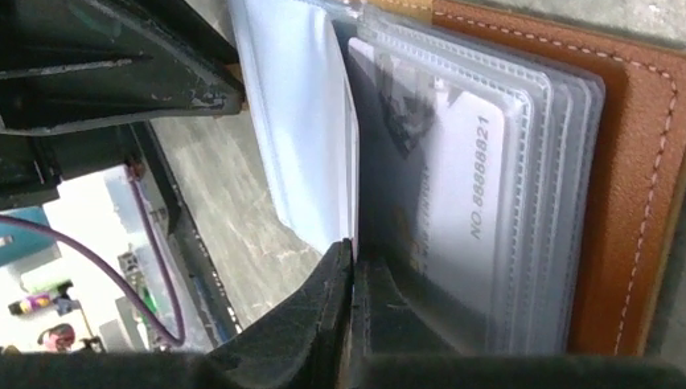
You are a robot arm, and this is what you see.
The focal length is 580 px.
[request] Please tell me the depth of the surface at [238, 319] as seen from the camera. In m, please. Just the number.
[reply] 0.409
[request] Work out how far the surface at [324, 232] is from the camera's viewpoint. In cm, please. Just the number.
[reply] 19.0
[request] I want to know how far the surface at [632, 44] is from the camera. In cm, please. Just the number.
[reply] 8.3
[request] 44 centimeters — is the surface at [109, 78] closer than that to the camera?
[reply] yes
